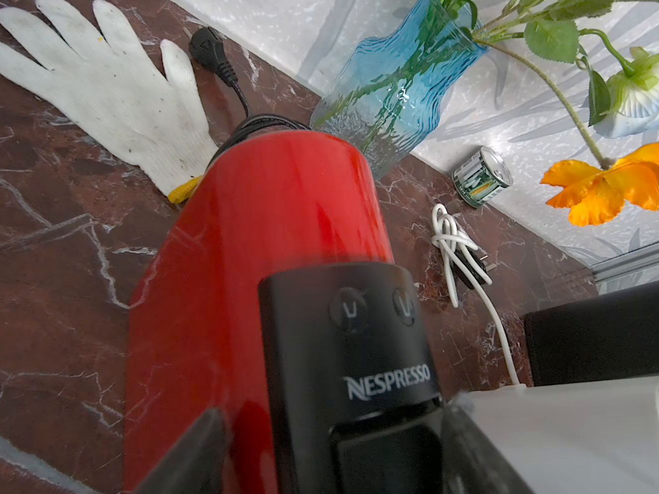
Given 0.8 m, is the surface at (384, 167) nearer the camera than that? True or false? True.
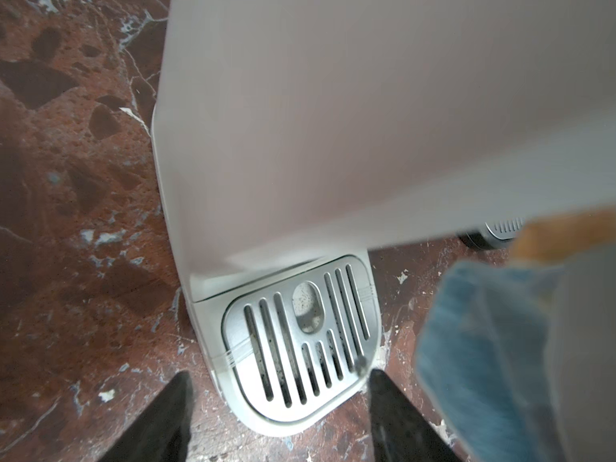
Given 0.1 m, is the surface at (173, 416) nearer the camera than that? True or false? True.
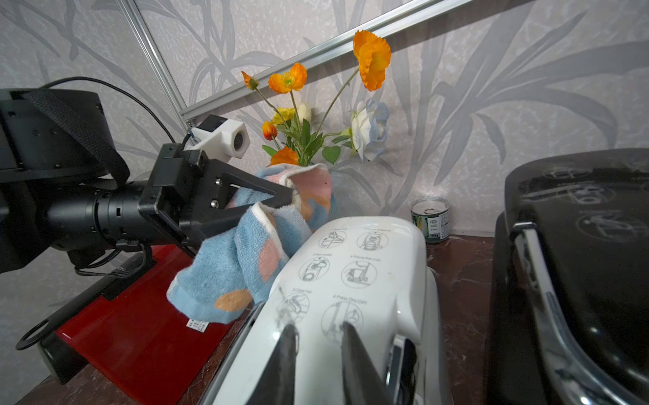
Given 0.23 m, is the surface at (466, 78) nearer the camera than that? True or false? False.
